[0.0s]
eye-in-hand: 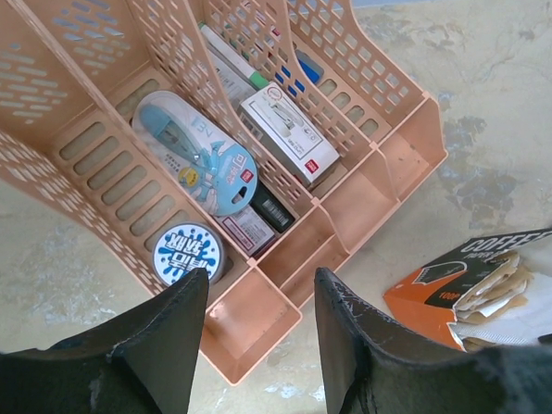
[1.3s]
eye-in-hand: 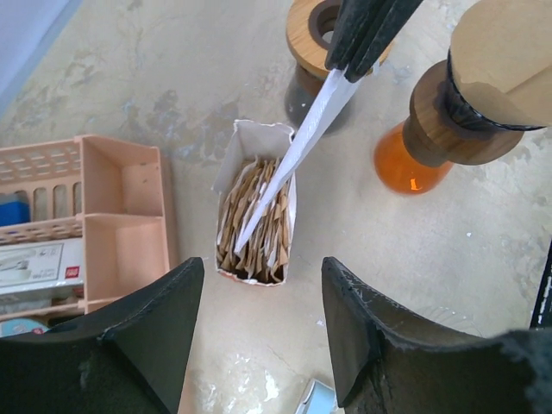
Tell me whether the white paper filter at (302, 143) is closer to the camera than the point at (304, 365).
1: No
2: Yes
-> 2: Yes
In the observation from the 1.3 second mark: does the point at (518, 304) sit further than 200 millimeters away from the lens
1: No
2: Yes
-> 2: Yes
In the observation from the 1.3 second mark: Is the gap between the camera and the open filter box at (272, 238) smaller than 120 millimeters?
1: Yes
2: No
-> 2: No
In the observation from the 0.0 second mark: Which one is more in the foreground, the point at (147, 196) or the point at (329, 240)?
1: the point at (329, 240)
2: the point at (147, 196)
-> 1: the point at (329, 240)
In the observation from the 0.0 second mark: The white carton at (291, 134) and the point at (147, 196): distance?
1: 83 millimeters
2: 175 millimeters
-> 2: 175 millimeters
